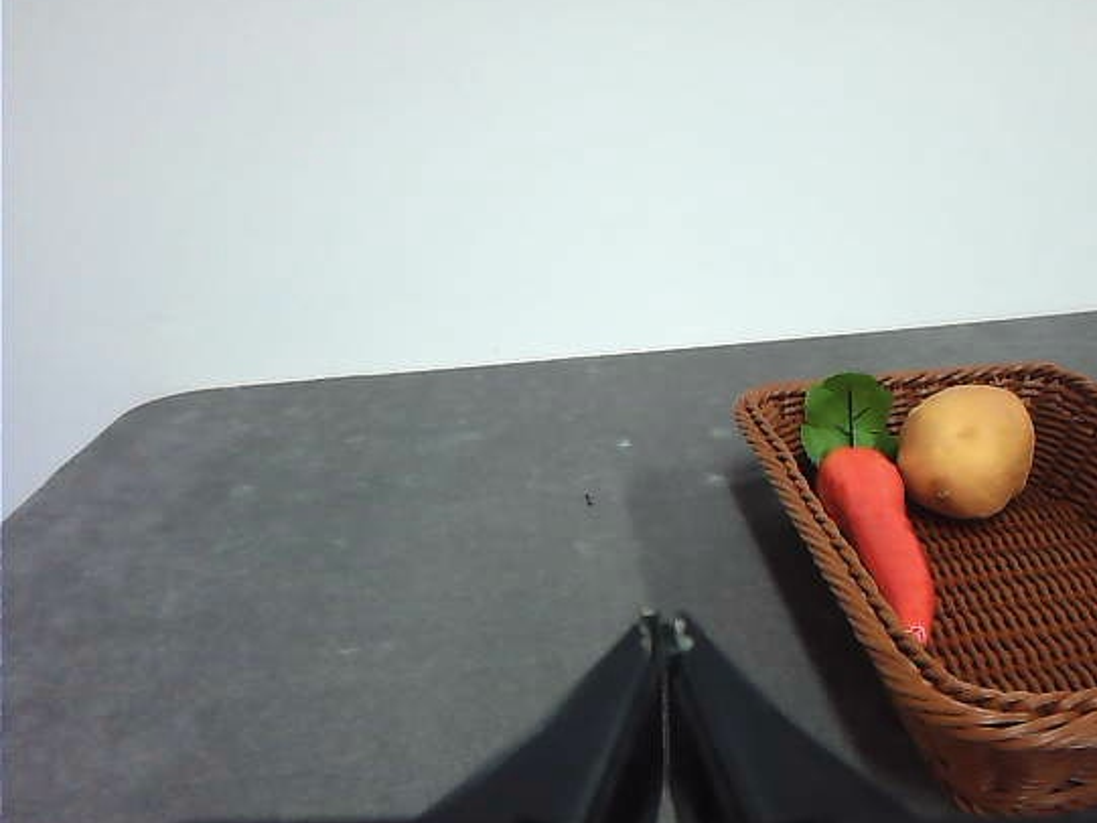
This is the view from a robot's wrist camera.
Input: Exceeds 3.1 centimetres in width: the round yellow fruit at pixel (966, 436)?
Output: Yes.
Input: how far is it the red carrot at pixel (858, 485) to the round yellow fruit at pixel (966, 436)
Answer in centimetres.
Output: 5.8 centimetres.
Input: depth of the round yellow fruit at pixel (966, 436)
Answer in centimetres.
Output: 44.0 centimetres.
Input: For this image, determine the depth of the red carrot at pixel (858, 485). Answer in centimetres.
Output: 43.2 centimetres.
